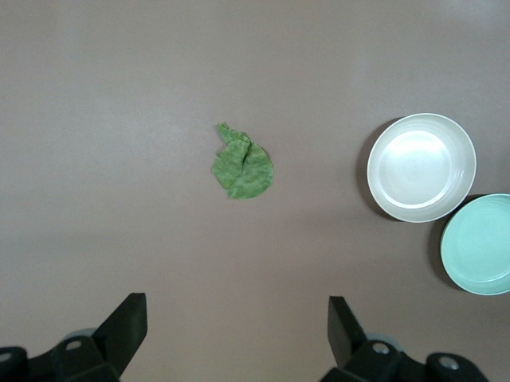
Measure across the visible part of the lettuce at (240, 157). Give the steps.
True size ≈ 9.7 cm
Edges: (215, 176), (258, 145)
Size in pixels = √((258 − 215)² + (176 − 145)²) = 53 px
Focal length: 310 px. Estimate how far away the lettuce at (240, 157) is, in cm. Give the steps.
Distance = focal length × true size / size in pixels = 310 × 9.7 / 53 = 56.7 cm
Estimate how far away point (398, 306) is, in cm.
61.7
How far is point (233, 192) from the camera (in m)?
0.581
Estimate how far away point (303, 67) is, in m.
0.551
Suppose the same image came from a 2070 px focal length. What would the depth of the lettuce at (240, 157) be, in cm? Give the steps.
Distance = focal length × true size / size in pixels = 2070 × 9.7 / 53 = 378.8 cm
